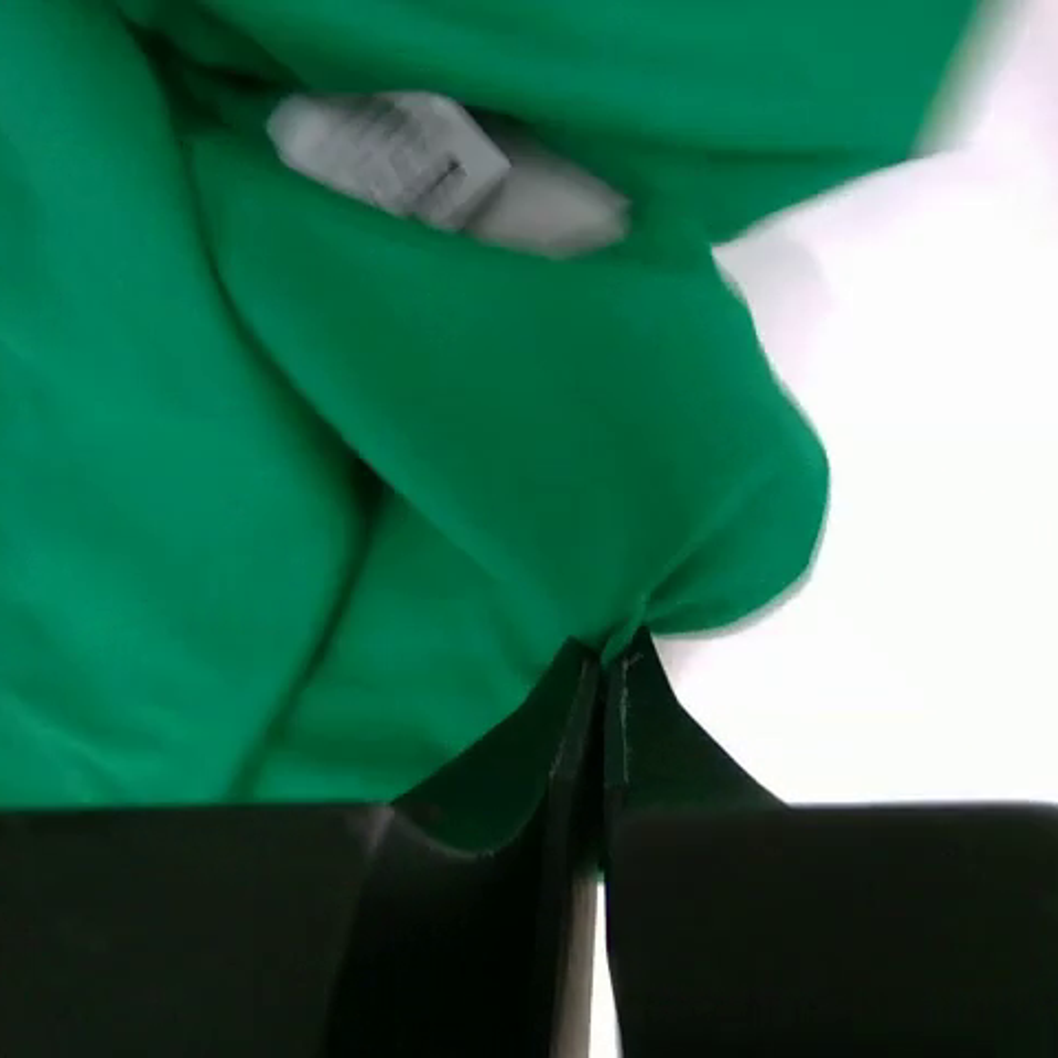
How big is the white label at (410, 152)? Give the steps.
Physical size ≈ 4.5 cm
Endpoints: (276, 108), (500, 182)
Size in the image = sqrt((500 - 276)^2 + (182 - 108)^2) = 236 px
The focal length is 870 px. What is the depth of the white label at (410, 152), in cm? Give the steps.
Depth = focal length * physical size / size in the image = 870 * 4.5 / 236 = 16.6 cm
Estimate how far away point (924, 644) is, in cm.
20.7
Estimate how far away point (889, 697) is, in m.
0.21
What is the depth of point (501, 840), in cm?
6.3
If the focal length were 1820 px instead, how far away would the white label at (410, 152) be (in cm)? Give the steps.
Depth = focal length * physical size / size in the image = 1820 * 4.5 / 236 = 34.7 cm
